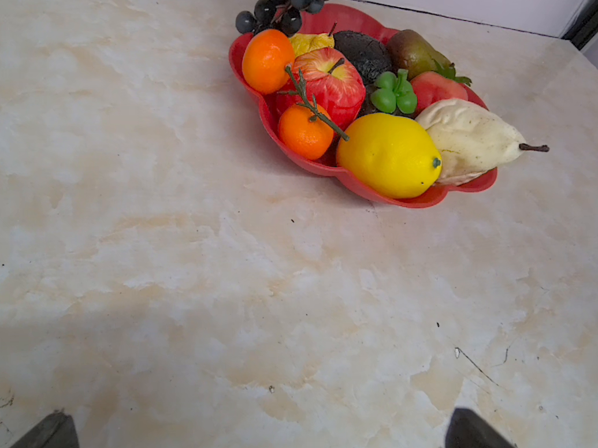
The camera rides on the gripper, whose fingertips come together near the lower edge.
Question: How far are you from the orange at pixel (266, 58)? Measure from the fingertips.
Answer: 9.8 in

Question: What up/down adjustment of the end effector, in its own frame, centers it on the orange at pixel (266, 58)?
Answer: up by 2.2 in

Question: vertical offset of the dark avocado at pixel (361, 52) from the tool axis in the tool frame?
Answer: up by 2.0 in

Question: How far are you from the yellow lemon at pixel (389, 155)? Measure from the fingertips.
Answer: 8.8 in

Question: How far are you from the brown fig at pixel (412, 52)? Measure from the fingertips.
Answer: 15.0 in

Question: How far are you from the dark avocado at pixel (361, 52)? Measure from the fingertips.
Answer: 14.1 in

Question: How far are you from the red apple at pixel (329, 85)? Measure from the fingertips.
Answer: 10.3 in

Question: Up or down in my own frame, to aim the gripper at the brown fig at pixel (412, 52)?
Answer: up

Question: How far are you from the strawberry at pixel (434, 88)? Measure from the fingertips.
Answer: 13.8 in

